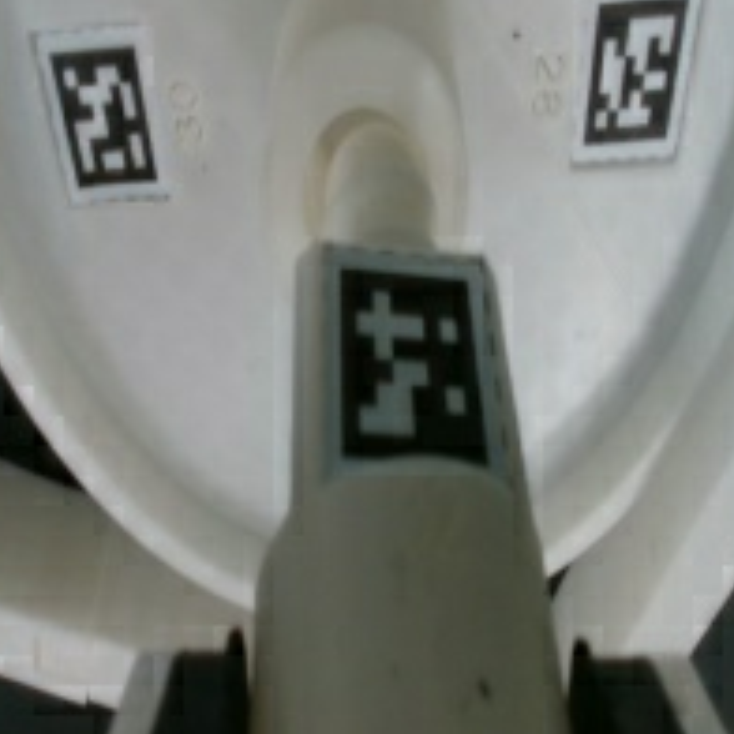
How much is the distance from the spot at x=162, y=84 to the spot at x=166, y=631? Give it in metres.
0.094 metres
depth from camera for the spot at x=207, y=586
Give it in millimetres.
189 millimetres
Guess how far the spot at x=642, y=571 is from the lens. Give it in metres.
0.175 metres
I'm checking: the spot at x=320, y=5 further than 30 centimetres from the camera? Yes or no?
no
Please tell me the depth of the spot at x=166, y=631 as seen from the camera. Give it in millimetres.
182 millimetres
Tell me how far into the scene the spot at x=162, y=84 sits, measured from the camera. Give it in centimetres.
14.0 centimetres
